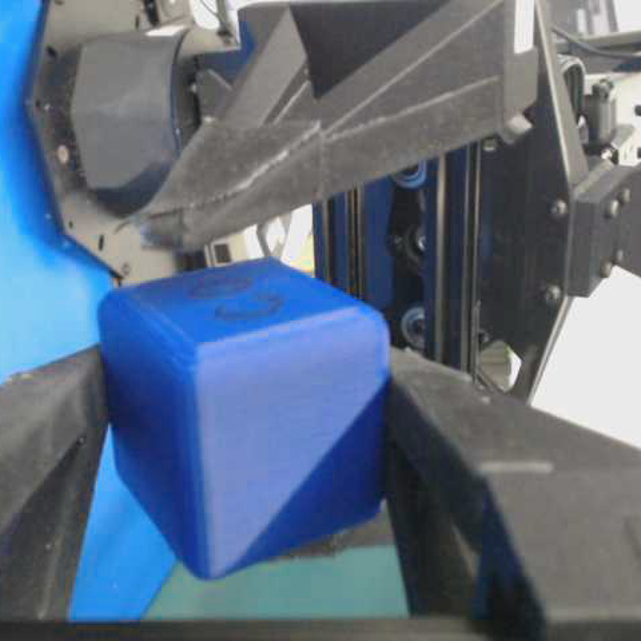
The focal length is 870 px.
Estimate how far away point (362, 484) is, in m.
0.144
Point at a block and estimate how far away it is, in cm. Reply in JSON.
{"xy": [245, 421], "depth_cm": 13.0}
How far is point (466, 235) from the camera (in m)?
0.192
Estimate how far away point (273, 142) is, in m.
0.143
